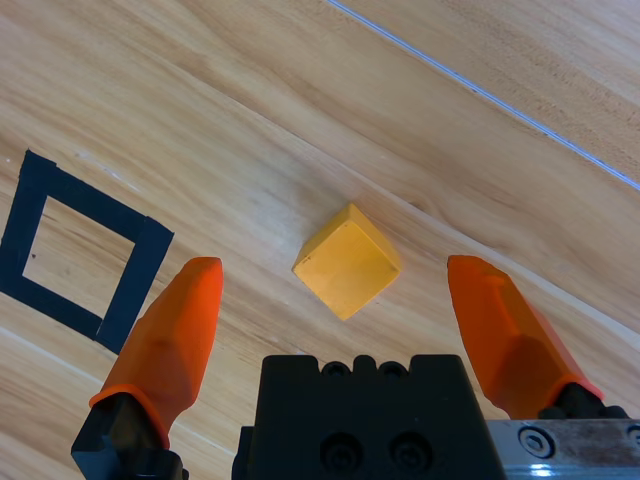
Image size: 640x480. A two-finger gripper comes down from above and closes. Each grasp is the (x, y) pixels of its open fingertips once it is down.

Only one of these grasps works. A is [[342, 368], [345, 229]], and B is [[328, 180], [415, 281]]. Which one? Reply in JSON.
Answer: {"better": "B", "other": "finger_hits_object"}

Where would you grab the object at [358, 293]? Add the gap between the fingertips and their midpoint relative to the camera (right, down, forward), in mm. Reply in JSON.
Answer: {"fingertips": [[311, 307], [391, 193]], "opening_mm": 81, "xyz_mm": [17, 3, 220]}

